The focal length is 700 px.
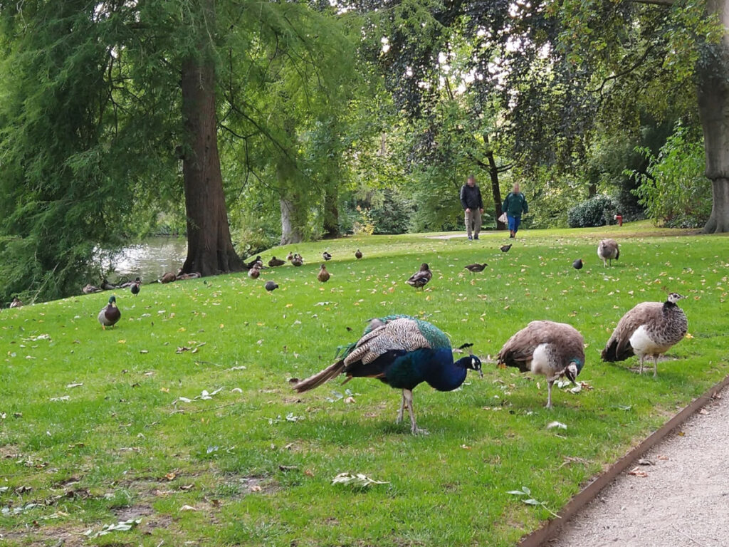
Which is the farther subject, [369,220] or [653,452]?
[369,220]

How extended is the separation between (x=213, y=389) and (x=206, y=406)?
24.8 inches

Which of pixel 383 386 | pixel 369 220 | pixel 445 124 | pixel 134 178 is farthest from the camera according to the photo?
pixel 369 220

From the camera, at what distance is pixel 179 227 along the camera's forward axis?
22766mm

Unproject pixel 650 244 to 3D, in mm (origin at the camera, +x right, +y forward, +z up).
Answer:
(8533, 20812, 861)

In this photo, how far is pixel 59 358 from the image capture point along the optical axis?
966 cm

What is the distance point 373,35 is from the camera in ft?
71.0

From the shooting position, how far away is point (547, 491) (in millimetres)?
4922

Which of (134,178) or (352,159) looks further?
(352,159)

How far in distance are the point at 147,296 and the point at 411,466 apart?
1234cm

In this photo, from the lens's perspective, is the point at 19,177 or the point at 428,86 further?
the point at 428,86

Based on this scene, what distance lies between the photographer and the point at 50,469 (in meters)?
5.45

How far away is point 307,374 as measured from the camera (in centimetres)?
816

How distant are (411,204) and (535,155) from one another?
1347 inches

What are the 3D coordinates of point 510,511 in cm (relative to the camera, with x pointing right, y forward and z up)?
(97, 463, -158)

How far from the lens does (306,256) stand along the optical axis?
93.3 feet

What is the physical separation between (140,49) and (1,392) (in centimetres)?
1251

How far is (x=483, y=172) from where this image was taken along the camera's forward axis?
152 ft

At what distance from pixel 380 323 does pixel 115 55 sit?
16.7 meters

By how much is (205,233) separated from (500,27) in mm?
11020

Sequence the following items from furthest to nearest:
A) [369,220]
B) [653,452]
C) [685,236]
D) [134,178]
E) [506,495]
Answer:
[369,220]
[685,236]
[134,178]
[653,452]
[506,495]

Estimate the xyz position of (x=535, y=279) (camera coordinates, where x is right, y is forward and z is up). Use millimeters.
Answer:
(3601, 14664, -127)

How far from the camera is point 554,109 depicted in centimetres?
2091
